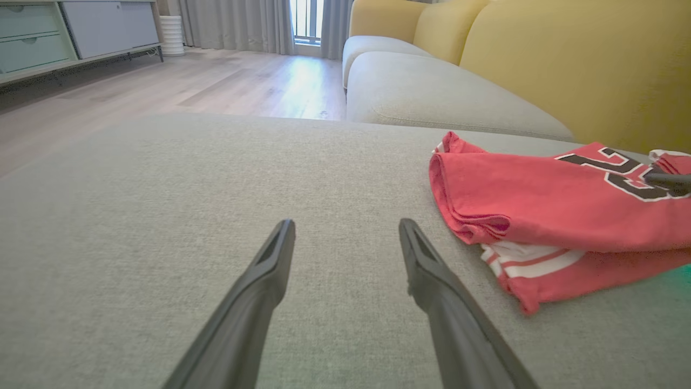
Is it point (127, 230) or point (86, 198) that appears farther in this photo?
point (86, 198)

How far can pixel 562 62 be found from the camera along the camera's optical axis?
750mm

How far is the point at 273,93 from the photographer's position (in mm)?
1838

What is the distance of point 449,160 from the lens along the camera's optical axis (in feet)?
0.767

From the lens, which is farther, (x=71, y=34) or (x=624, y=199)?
(x=71, y=34)

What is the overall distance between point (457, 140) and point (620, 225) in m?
0.146

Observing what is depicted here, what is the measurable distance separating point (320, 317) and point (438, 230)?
0.384 feet

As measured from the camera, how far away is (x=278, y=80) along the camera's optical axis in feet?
7.092

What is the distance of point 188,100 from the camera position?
1551 mm

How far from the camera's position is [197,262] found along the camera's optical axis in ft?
0.572

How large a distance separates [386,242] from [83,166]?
1.038ft

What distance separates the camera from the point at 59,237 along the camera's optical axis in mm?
183

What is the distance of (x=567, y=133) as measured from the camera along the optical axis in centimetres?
64.5

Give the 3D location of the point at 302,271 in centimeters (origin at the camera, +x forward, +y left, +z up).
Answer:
(17.6, 2.8, -4.4)

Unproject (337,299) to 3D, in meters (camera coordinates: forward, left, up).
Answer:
(0.164, 0.005, -0.058)

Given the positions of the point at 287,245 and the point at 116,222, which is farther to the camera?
the point at 116,222

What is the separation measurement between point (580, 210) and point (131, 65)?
3071mm

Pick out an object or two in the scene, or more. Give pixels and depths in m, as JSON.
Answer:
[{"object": "garment", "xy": [539, 210], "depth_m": 0.206}, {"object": "cabinet", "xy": [65, 32], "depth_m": 1.425}]
